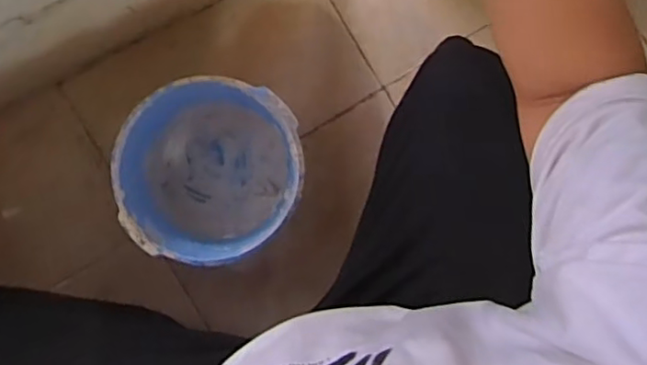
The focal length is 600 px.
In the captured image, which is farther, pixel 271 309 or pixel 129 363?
pixel 271 309

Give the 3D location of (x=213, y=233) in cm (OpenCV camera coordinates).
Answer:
(-16.0, 7.4, 90.0)

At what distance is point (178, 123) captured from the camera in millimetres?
893

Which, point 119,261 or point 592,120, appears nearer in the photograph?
point 592,120

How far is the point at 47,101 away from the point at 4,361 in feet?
1.228

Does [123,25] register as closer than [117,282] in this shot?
Yes

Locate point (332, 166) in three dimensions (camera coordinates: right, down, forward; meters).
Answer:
(0.014, -0.025, 0.921)

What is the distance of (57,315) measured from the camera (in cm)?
71.2

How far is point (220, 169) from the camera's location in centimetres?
90.2

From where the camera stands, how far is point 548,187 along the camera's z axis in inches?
14.78

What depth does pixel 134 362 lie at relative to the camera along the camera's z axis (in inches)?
29.18

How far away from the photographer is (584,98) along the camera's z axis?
0.374 m

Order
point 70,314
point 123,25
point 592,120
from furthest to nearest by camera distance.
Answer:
point 123,25 → point 70,314 → point 592,120

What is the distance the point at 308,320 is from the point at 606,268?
0.298m

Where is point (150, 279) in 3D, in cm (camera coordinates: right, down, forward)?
(-25.5, 14.3, 91.4)

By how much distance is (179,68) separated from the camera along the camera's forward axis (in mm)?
891

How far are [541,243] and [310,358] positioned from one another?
0.200 metres

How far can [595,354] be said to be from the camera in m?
0.273

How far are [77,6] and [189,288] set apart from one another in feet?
1.453

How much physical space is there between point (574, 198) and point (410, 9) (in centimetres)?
60.0

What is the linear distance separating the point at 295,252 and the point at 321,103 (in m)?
0.229

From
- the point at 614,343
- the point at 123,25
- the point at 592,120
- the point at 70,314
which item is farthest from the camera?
the point at 123,25

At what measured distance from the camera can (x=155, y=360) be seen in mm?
750
